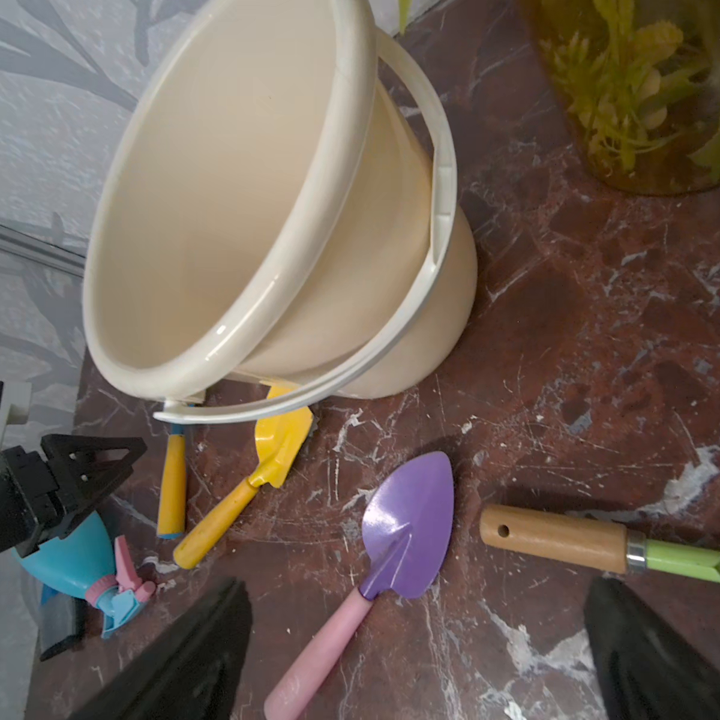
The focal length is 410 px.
Someone who gets it wrong says the yellow shovel is on which side of the gripper in the camera view, right or left? Answer: right
Relative to the gripper in the camera image, which side does the yellow shovel leave unoccupied, right or left? Answer: right
